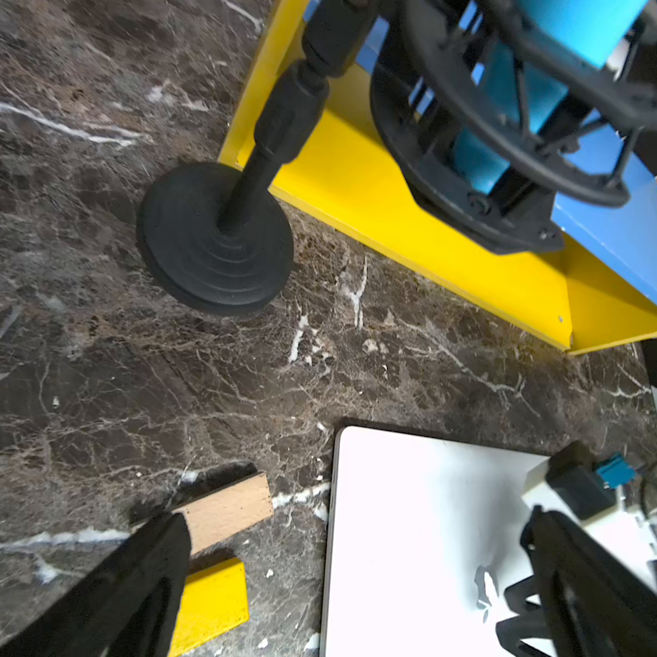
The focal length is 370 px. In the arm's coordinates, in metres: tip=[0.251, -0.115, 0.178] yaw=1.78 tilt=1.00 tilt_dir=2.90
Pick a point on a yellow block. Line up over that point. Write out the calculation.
Yellow block: pixel (215, 607)
Spot straight below the gripper: (206, 501)
Offset right in the picture: about 0.013 m
Offset up in the picture: about -0.050 m
Picture right, in the arm's axes = (cos(yaw), sin(yaw)) = (cos(1.78), sin(1.78)) = (-0.208, 0.978)
Picture up, in the arm's axes = (-sin(yaw), cos(yaw)) = (-0.978, -0.208)
Move = offset right * picture right + offset up * picture up = 0.013 * (-0.208, 0.978) + (-0.050) * (-0.978, -0.208) = (0.046, 0.023) m
Goal = tip + move = (0.251, -0.115) + (0.046, 0.023) = (0.297, -0.092) m
Length of the move = sqrt(0.046^2 + 0.023^2) = 0.051 m
Lined up already (within 0.02 m)? 0.051 >= 0.02, so no
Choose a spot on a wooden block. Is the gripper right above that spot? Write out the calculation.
Wooden block: pixel (233, 507)
Spot straight below the gripper: (206, 501)
Offset right in the picture: about 0.017 m
Offset up in the picture: about -0.004 m
Picture right, in the arm's axes = (cos(yaw), sin(yaw)) = (cos(1.78), sin(1.78)) = (-0.208, 0.978)
Picture up, in the arm's axes = (-sin(yaw), cos(yaw)) = (-0.978, -0.208)
Move = offset right * picture right + offset up * picture up = 0.017 * (-0.208, 0.978) + (-0.004) * (-0.978, -0.208) = (0.000, 0.017) m
Goal = tip + move = (0.251, -0.115) + (0.000, 0.017) = (0.251, -0.098) m
Length of the move = sqrt(0.000^2 + 0.017^2) = 0.017 m
Lined up (within 0.02 m)? 0.017 < 0.02, so yes
